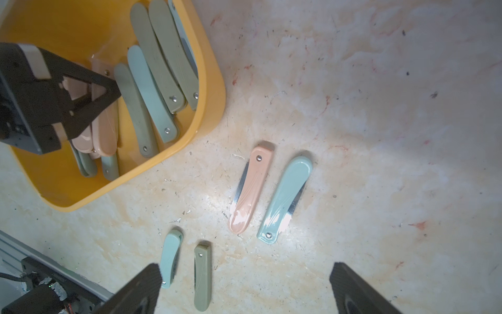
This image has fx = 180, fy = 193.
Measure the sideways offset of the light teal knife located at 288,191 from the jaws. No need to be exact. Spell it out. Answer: Four centimetres right.
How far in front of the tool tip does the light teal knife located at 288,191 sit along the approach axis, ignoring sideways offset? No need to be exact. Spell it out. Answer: Eight centimetres.
